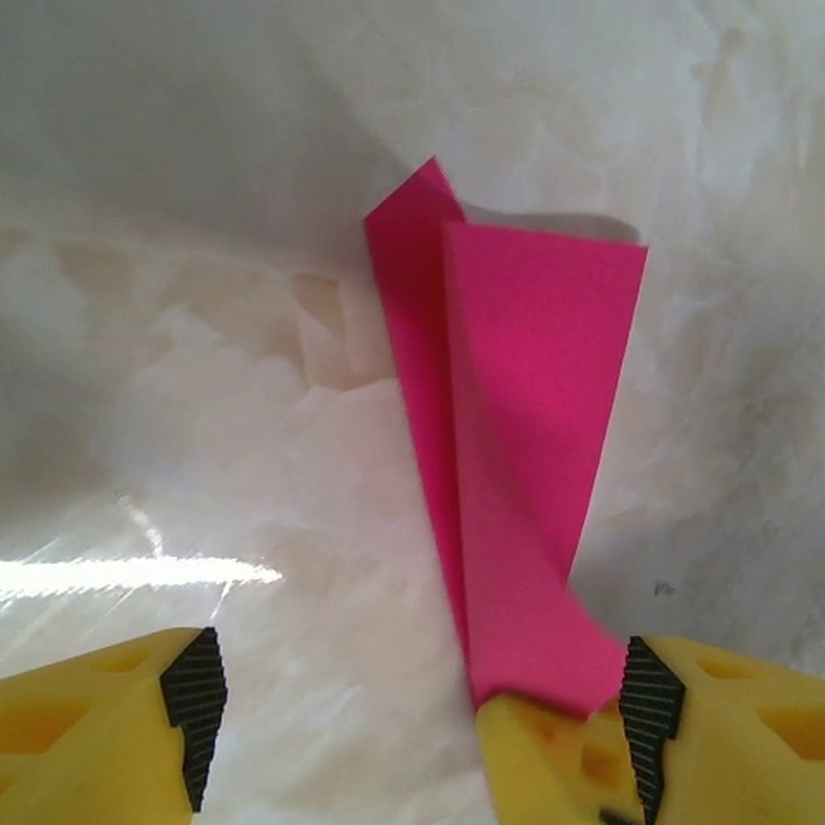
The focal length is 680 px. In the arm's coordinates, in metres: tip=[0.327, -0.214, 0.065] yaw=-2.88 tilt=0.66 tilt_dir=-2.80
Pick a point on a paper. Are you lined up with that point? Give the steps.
Paper: pixel (507, 318)
Spot straight below the gripper: (267, 515)
Error right in the image ≈ 0.058 m
Error up in the image ≈ 0.030 m
Image right, in the arm's axes = (cos(yaw), sin(yaw)) = (cos(-2.88), sin(-2.88)) = (-0.966, -0.259)
Image up, in the arm's axes = (-sin(yaw), cos(yaw)) = (0.259, -0.966)
Move = error right × image right + error up × image up = 0.058 × (-0.966, -0.259) + 0.030 × (0.259, -0.966) = (-0.048, -0.044) m
Goal = tip + move = (0.327, -0.214) + (-0.048, -0.044) = (0.279, -0.258) m
Length of the move = √((-0.048)² + (-0.044)²) = 0.065 m
Lined up (within 0.02 m)? 0.065 ≥ 0.02, so no
